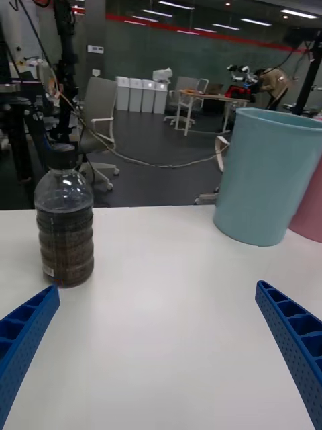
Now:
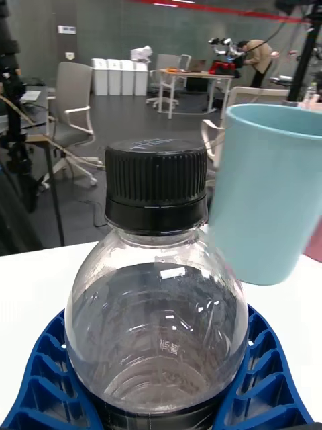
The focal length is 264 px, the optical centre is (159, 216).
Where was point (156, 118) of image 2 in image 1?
[172, 134]
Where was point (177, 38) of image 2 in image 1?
[197, 63]
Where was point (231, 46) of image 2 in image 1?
[248, 73]
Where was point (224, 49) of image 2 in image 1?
[241, 75]
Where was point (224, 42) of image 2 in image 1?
[242, 69]
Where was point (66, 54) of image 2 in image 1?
[93, 70]
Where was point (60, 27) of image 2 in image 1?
[89, 46]
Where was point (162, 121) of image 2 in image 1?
[177, 138]
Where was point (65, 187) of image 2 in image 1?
hidden
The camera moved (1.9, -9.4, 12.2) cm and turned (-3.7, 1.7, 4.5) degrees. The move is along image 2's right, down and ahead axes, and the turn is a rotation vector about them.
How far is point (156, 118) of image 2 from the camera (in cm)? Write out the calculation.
In image 1: (172, 134)
Lens distortion: small
With the camera's turn undone = (172, 134) rotated by (3.7, -1.7, -4.5) degrees = (157, 114)
Parallax in y = 114 - 118 = -4 px, too small to triangulate
Estimated depth ≈ 456.1 cm
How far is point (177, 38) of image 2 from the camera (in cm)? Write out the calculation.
In image 1: (197, 63)
Lens distortion: small
With the camera's turn undone = (197, 63) rotated by (3.7, -1.7, -4.5) degrees = (177, 38)
Parallax in x = 177 - 177 = 0 px, too small to triangulate
Estimated depth ≈ 616.1 cm
